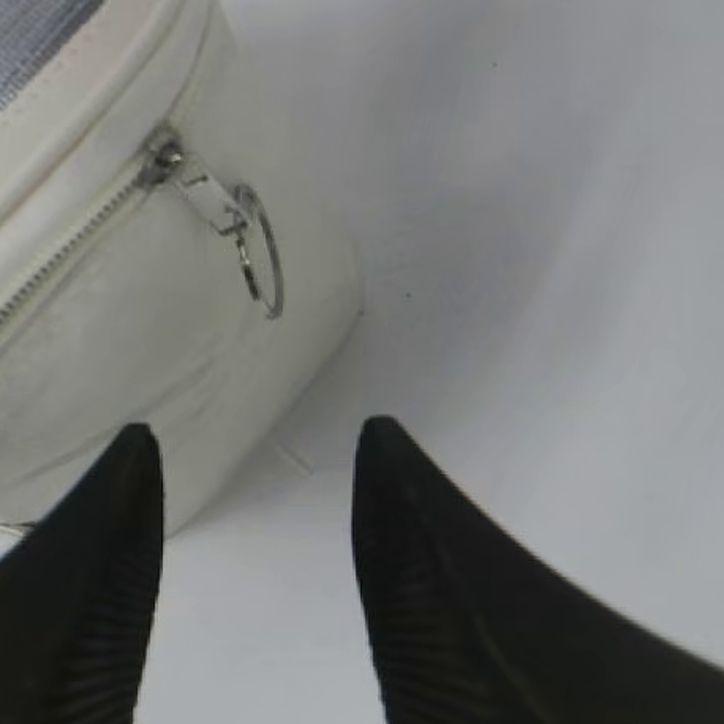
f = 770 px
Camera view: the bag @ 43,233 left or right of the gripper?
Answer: Left.
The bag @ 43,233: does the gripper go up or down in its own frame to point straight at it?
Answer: Up.
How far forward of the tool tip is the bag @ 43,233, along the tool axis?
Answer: 0.032 meters.
